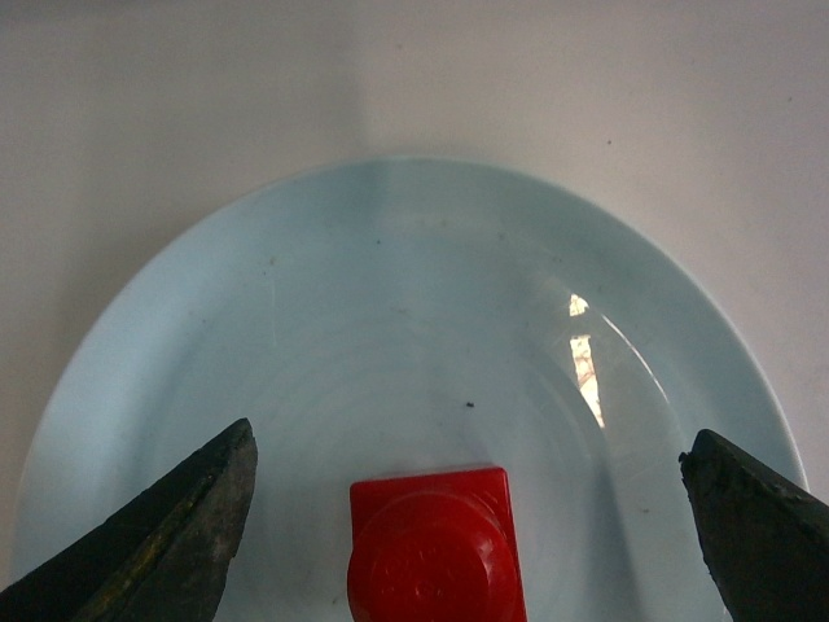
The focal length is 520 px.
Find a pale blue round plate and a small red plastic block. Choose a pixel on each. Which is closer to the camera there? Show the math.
Pale blue round plate: at (390, 298), depth ≈ 14.6 cm
Small red plastic block: at (437, 546), depth ≈ 8.4 cm
Comparison: 8.4 < 14.6
Closer: small red plastic block
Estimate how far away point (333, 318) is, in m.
0.146
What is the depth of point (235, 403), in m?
0.141
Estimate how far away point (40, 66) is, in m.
0.182
